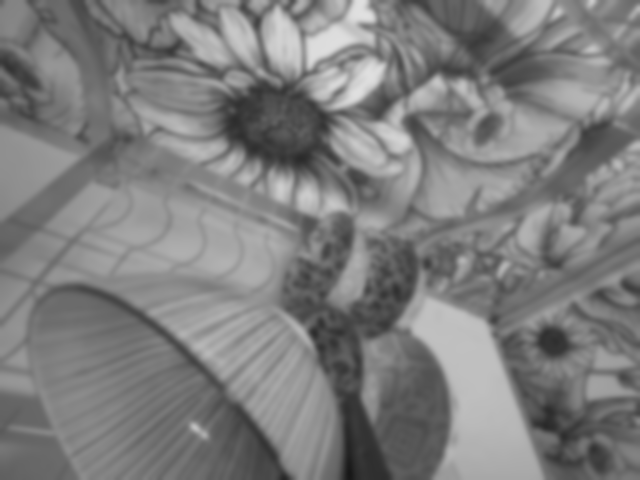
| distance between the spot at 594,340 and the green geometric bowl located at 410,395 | 42.1 cm |
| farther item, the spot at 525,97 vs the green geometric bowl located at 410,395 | The spot at 525,97 |
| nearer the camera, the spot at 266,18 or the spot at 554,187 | The spot at 554,187 |
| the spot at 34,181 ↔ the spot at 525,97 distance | 53.9 cm |
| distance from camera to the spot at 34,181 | 30.0 cm |
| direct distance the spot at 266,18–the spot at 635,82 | 39.7 cm |
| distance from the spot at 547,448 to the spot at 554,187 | 47.7 cm |
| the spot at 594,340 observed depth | 42.7 cm |
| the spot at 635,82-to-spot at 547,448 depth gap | 14.5 cm |
